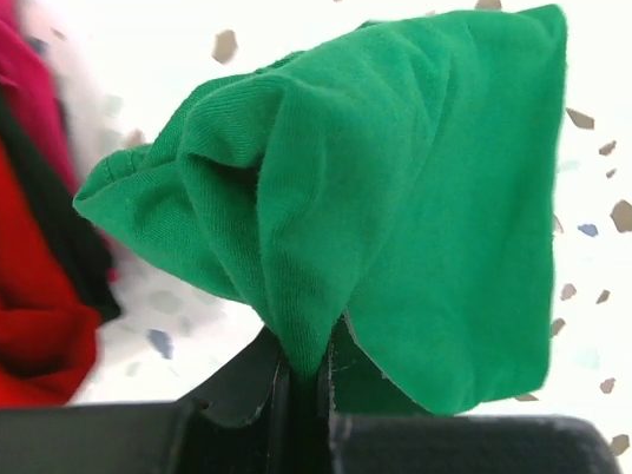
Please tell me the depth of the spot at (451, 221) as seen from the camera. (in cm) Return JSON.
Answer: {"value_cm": 22.4}
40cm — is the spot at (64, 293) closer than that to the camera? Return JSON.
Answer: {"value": true}
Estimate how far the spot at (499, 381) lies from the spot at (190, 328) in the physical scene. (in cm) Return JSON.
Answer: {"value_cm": 18.4}
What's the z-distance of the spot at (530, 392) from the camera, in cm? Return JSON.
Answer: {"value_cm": 25.4}
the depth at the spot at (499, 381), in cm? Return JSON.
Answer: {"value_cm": 24.5}
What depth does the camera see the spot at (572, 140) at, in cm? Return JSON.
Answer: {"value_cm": 24.0}
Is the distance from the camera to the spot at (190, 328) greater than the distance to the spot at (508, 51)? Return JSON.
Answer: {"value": true}
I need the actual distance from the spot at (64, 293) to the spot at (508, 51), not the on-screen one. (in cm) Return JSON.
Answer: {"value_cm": 23.3}
